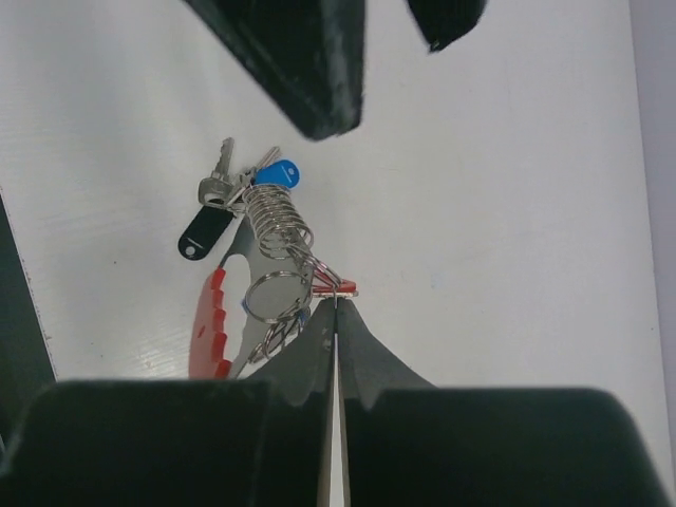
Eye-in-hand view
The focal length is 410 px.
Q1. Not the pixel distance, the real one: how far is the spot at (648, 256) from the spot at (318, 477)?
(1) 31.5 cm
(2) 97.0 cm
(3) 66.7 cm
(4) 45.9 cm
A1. 3

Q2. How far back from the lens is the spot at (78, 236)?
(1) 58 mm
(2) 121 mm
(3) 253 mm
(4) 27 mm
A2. 3

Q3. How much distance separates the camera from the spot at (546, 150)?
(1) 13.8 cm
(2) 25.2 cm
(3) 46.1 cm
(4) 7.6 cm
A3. 3

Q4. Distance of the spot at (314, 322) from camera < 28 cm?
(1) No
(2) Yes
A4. 2

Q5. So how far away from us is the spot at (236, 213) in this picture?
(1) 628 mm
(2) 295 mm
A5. 2

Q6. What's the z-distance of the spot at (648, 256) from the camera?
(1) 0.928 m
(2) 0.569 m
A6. 2

